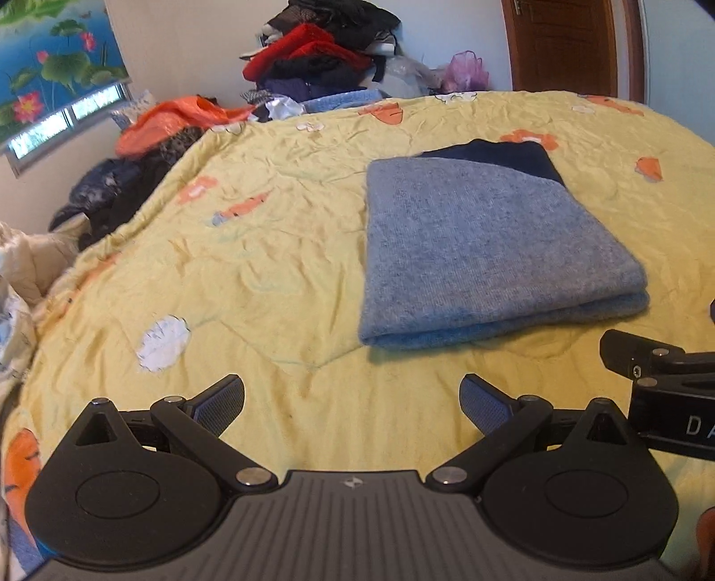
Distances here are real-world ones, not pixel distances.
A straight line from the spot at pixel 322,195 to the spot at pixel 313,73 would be 4.8 ft long.
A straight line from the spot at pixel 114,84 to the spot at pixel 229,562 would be 9.4 ft long.
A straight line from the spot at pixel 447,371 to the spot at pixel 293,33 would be 6.1 ft long.
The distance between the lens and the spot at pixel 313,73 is 4.7 ft.
